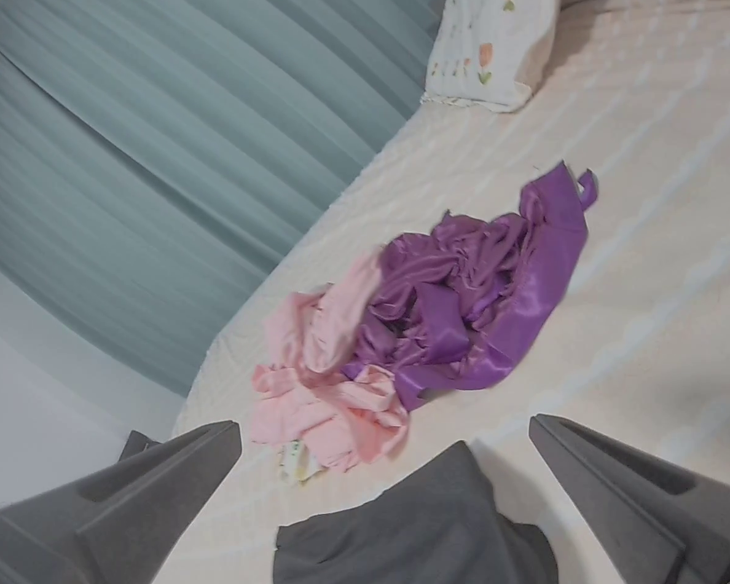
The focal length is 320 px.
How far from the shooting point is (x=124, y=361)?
2313 mm

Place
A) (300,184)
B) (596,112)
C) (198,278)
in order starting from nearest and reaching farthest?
(596,112), (300,184), (198,278)

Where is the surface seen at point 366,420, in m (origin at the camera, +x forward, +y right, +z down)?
(0.318, 0.001, 0.132)

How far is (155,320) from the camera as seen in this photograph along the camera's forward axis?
2057 millimetres

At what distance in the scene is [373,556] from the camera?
0.214 m

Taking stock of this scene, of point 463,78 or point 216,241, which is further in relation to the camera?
point 216,241

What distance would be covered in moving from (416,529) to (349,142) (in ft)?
4.937

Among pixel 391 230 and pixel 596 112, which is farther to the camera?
pixel 391 230

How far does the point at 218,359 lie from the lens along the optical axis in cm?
127.7

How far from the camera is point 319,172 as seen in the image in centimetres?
149.6

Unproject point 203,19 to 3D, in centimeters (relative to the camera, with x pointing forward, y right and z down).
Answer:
(103.1, -73.8, -119.1)

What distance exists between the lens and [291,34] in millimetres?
1110

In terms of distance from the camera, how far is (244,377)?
84.1 centimetres

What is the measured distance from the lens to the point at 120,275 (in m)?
1.823

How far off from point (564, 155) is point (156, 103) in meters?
1.733

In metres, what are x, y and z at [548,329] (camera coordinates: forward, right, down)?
(0.242, 0.152, 0.033)

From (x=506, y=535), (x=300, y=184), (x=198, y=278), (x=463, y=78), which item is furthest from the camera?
(x=198, y=278)

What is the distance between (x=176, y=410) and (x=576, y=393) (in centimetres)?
303.2

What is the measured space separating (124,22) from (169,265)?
1.365m

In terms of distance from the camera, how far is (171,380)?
245.5cm

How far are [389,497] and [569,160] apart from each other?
0.391 meters

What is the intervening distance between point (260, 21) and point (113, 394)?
2.774 metres

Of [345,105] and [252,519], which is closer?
[252,519]
